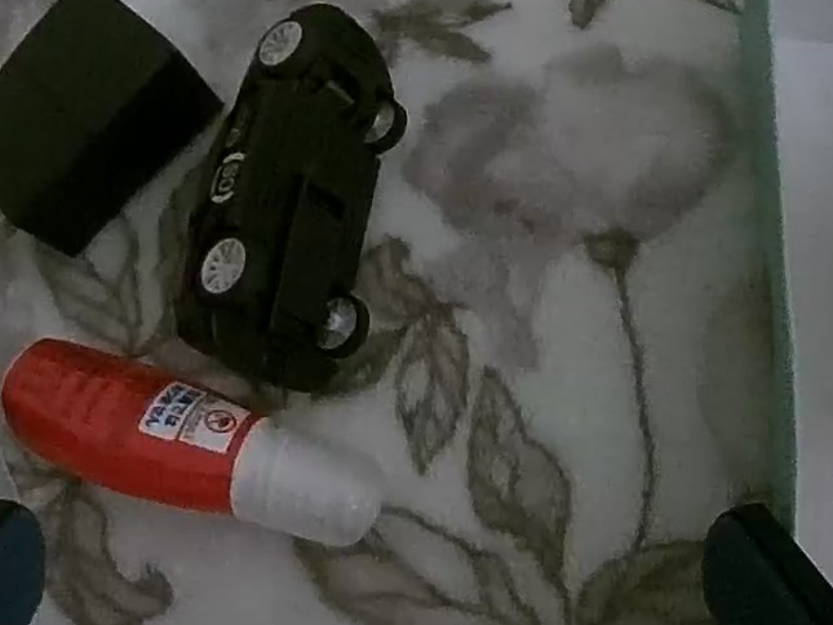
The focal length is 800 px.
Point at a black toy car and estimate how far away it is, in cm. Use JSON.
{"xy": [277, 229], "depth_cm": 14.0}
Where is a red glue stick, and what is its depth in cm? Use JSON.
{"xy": [127, 426], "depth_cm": 13.9}
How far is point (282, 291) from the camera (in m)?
0.138
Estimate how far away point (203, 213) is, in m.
0.144
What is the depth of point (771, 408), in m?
0.134
